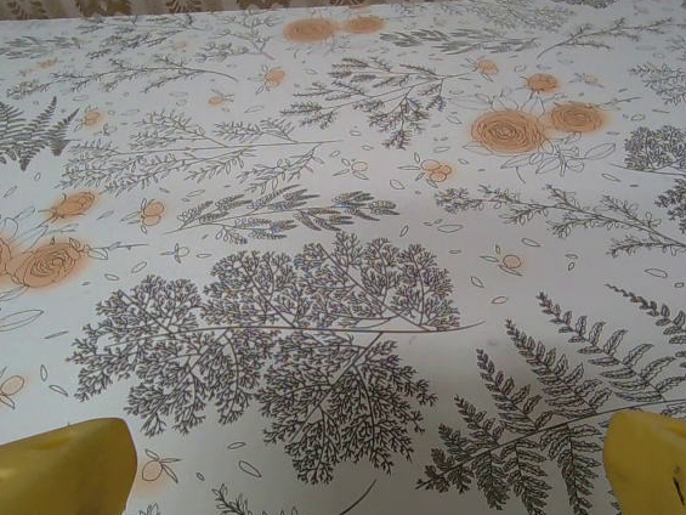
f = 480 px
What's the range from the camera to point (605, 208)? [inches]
8.5 in

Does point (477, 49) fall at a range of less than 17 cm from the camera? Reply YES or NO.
NO

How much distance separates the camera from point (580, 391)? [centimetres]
16.2 cm

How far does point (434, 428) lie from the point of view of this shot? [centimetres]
16.0 cm

